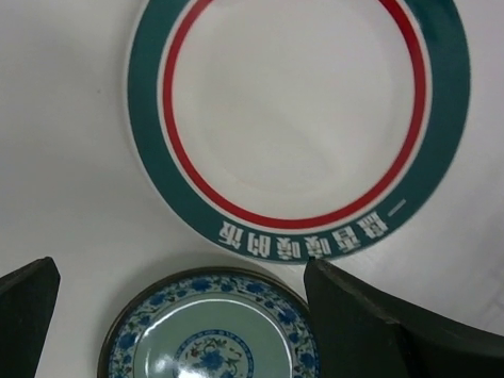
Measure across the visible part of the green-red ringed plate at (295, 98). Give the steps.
Actual span ≈ 20.1 cm
Edges: (128, 111), (468, 111)
Span in the image = 468 - 128 = 340 px
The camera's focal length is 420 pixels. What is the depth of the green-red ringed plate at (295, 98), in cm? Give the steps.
Distance = focal length * actual span / span in the image = 420 * 20.1 / 340 = 24.8 cm
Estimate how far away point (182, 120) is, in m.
0.25
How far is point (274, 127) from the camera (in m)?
0.26
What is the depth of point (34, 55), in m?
0.25
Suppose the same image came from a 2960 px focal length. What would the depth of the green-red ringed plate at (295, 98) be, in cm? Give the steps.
Distance = focal length * actual span / span in the image = 2960 * 20.1 / 340 = 175.0 cm
